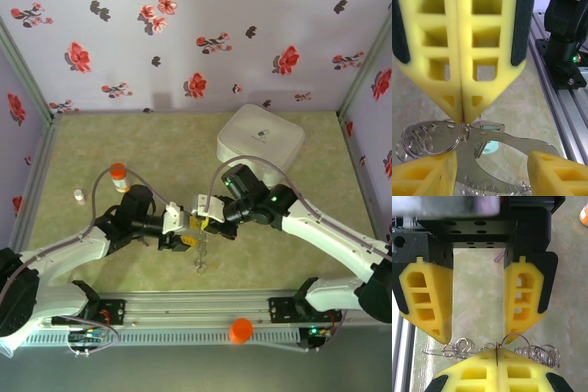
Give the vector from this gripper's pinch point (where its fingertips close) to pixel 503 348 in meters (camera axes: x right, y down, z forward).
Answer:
(0.004, -0.006, -0.004)

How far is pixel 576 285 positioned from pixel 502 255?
0.15 metres

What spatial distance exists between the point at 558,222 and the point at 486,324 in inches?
10.67

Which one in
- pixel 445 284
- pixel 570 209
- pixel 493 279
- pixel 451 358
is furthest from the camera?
pixel 570 209

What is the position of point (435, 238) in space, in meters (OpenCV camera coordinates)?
(-0.035, -0.035, 0.102)

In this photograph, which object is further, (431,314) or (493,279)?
(493,279)

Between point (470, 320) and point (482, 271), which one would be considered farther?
point (482, 271)

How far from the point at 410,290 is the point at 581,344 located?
0.915ft

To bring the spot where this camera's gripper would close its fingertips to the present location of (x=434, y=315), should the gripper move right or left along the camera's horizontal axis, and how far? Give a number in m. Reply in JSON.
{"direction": "left", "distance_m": 0.042}

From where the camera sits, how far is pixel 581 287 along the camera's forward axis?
0.974 feet

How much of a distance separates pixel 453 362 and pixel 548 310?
183mm

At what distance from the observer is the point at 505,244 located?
126mm

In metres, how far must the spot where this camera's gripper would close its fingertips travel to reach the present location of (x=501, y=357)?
0.01

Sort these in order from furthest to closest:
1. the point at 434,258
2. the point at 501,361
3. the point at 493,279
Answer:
the point at 493,279 > the point at 434,258 > the point at 501,361

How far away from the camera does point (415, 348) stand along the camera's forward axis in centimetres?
26.1

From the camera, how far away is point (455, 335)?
267 mm

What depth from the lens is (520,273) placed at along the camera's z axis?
92mm

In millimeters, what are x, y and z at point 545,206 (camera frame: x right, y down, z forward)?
(29, -47, 83)

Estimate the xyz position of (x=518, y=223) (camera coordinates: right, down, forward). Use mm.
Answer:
(15, -37, 82)

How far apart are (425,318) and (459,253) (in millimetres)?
232

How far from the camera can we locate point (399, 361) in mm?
257

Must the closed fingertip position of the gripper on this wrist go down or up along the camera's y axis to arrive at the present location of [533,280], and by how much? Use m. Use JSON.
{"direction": "up", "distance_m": 0.045}

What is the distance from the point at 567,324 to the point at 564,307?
29 millimetres

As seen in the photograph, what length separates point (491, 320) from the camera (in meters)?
0.28

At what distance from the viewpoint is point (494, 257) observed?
0.32m

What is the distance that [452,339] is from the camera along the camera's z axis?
266mm

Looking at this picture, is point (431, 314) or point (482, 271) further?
point (482, 271)
